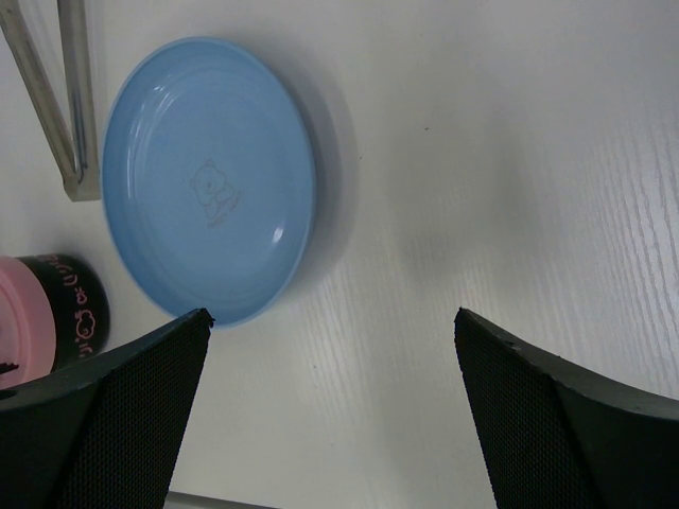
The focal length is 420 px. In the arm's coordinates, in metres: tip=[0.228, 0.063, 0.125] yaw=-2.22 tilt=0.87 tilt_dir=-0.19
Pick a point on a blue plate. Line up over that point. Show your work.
Blue plate: at (208, 161)
Spot straight below the gripper: (420, 271)
Error right in the picture ≈ -0.161 m
Error up in the picture ≈ 0.071 m
Picture right, in the arm's axes = (cos(yaw), sin(yaw)) = (cos(-2.22), sin(-2.22)) = (-0.605, -0.797)
Picture up, in the arm's axes = (-sin(yaw), cos(yaw)) = (0.797, -0.605)
Move = error right · picture right + error up · picture up = -0.161 · (-0.605, -0.797) + 0.071 · (0.797, -0.605) = (0.154, 0.085) m
Target = tip + move = (0.228, 0.063) + (0.154, 0.085) = (0.382, 0.148) m
Length of the move = √(0.154² + 0.085²) = 0.176 m
Lined up to begin with (within 0.02 m)? 0.176 ≥ 0.02, so no
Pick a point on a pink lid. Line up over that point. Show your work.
Pink lid: at (27, 320)
Spot straight below the gripper: (420, 271)
Error right in the picture ≈ -0.300 m
Error up in the picture ≈ -0.053 m
Picture right, in the arm's axes = (cos(yaw), sin(yaw)) = (cos(-2.22), sin(-2.22)) = (-0.605, -0.797)
Picture up, in the arm's axes = (-sin(yaw), cos(yaw)) = (0.797, -0.605)
Move = error right · picture right + error up · picture up = -0.300 · (-0.605, -0.797) + (-0.053) · (0.797, -0.605) = (0.139, 0.271) m
Target = tip + move = (0.228, 0.063) + (0.139, 0.271) = (0.367, 0.334) m
Length of the move = √(0.139² + 0.271²) = 0.305 m
Lined up to begin with (within 0.02 m)? 0.305 ≥ 0.02, so no
